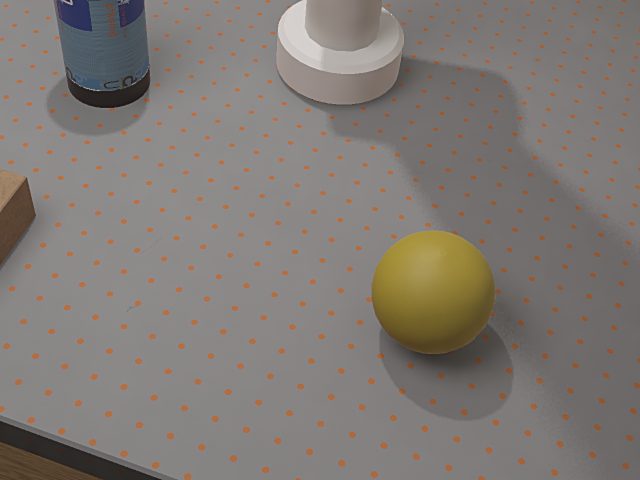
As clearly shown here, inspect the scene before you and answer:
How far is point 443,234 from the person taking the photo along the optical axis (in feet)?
1.641

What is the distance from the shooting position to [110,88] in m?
0.622

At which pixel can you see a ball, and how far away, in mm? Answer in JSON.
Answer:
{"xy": [433, 292], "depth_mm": 479}

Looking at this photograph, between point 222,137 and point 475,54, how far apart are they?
20.7 centimetres

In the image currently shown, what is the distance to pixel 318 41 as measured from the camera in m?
0.637

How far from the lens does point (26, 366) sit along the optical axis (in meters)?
0.502

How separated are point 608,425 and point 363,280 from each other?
0.157m

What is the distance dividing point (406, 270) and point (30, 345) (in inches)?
8.12

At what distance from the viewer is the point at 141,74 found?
2.071ft

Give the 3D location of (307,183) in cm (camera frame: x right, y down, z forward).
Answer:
(-0.8, -3.6, 60.3)

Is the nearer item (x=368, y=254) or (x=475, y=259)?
(x=475, y=259)

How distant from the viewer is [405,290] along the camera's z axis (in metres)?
0.484

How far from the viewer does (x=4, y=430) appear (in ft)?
1.607

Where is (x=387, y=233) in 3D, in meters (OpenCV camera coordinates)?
(0.041, -0.004, 0.581)

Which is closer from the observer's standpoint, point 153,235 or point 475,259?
point 475,259

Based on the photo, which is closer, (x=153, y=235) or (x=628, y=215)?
(x=153, y=235)

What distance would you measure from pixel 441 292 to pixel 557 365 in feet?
0.316

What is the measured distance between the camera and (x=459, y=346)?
50.0 centimetres
